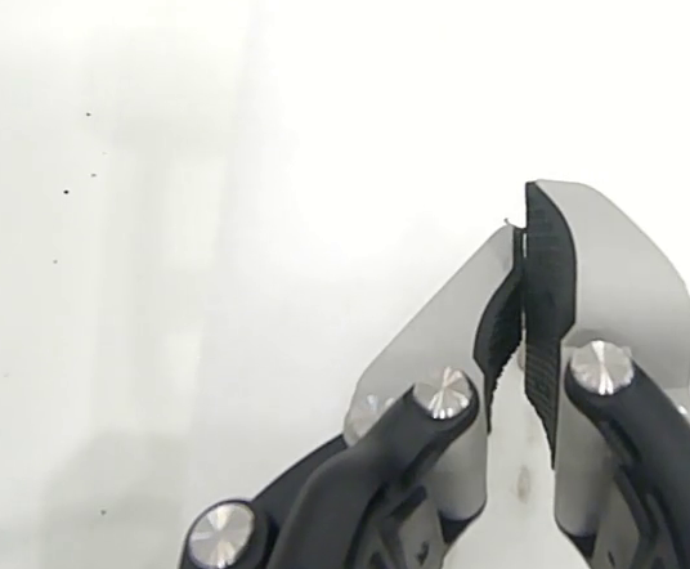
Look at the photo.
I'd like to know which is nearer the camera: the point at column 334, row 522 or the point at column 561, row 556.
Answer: Closer: the point at column 334, row 522
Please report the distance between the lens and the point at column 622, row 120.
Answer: 0.192 m, roughly.
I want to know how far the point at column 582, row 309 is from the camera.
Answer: Maybe 0.089 m.
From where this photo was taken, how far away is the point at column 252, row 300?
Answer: It's about 0.181 m away.
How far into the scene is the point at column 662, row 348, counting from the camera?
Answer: I'd estimate 0.086 m.
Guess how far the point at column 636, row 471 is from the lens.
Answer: That's 0.073 m.
